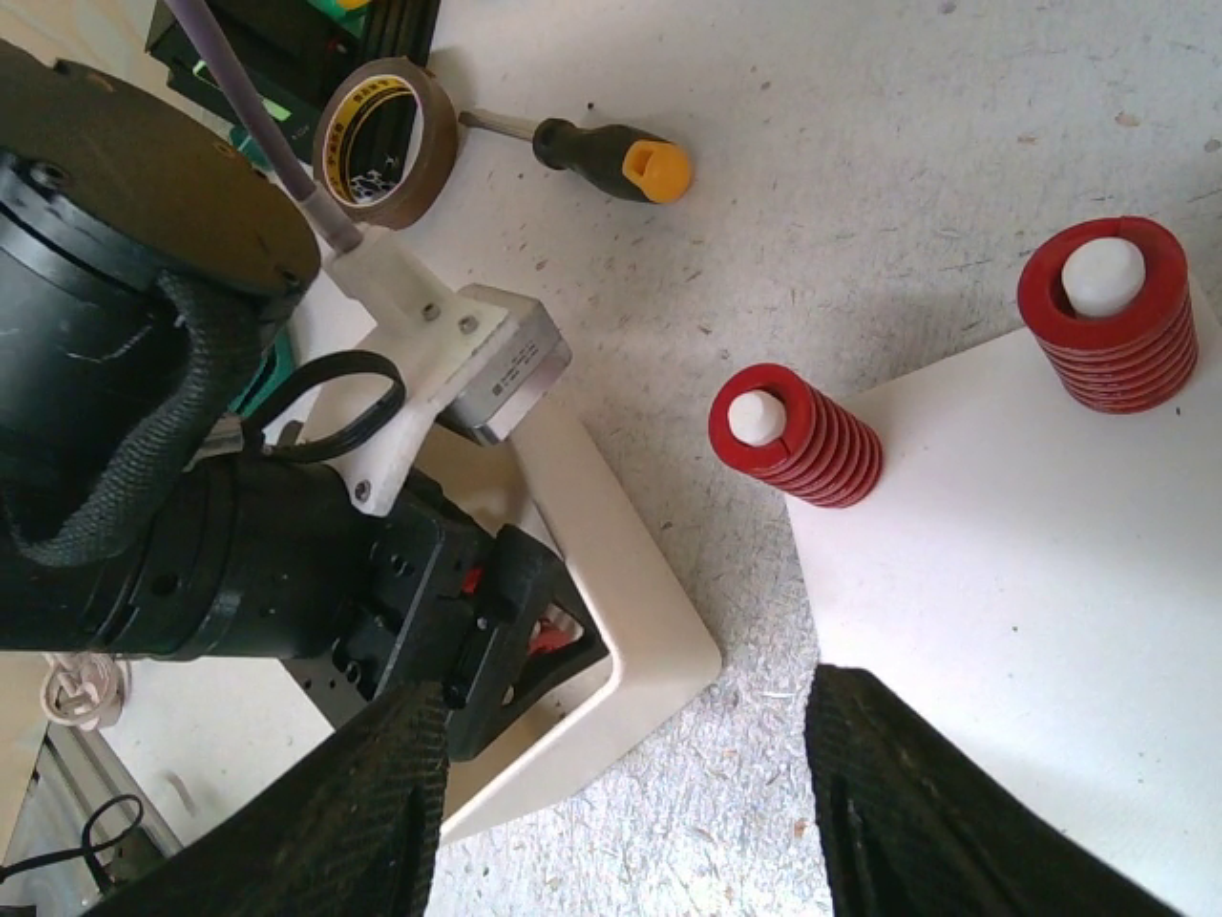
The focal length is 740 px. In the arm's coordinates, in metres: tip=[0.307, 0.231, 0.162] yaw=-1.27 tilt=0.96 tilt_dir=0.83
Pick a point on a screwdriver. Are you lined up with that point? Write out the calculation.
Screwdriver: at (631, 163)
Spot straight below the gripper: (935, 706)
Error right in the image ≈ -0.083 m
Error up in the image ≈ 0.210 m
Image right, in the arm's axes = (cos(yaw), sin(yaw)) = (cos(-1.27), sin(-1.27)) = (0.296, -0.955)
Image up, in the arm's axes = (-sin(yaw), cos(yaw)) = (0.955, 0.296)
Move = error right × image right + error up × image up = -0.083 × (0.296, -0.955) + 0.210 × (0.955, 0.296) = (0.176, 0.141) m
Target = tip + move = (0.307, 0.231) + (0.176, 0.141) = (0.483, 0.372) m
Distance to move = √(0.176² + 0.141²) = 0.226 m
Lined up (within 0.02 m)? 0.226 ≥ 0.02, so no
